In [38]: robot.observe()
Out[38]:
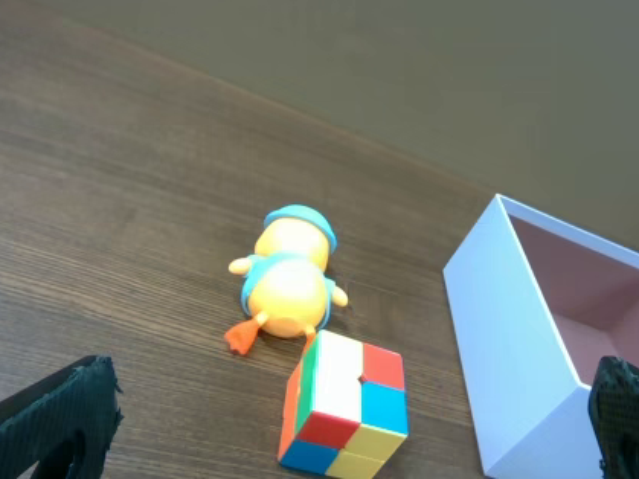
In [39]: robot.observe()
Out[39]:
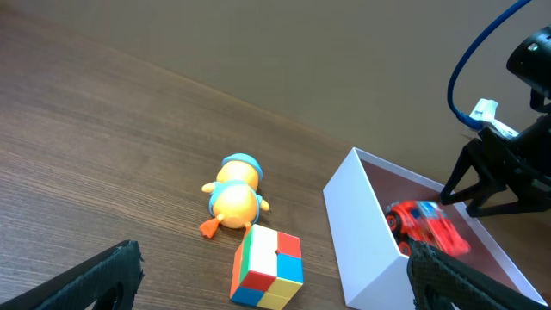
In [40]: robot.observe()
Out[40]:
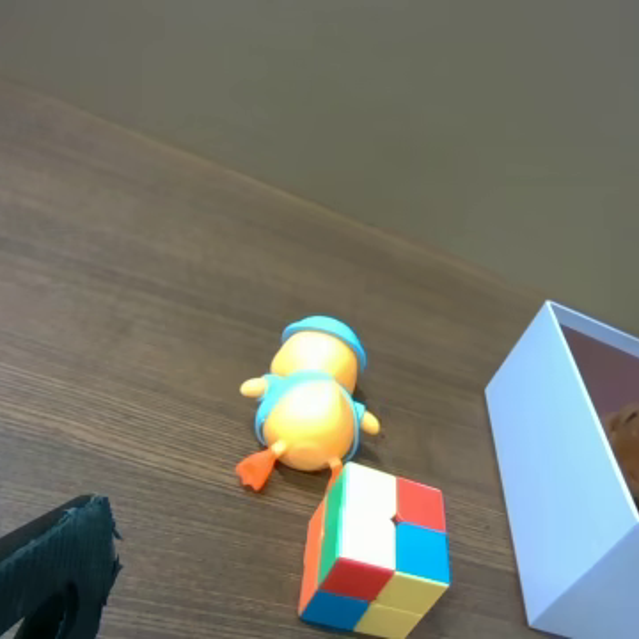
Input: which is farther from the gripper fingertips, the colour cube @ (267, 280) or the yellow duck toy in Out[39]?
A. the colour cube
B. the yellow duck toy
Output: B
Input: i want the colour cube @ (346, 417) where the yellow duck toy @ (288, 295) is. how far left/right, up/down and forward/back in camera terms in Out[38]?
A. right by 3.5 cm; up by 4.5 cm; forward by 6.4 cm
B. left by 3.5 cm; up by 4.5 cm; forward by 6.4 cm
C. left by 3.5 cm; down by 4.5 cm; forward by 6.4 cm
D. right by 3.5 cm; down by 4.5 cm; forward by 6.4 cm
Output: B
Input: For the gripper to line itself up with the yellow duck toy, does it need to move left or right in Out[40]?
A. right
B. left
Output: B
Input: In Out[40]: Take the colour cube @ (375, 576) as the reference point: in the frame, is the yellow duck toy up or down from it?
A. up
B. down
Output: A
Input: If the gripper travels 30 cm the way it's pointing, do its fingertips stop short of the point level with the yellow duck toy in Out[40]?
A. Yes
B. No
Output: B
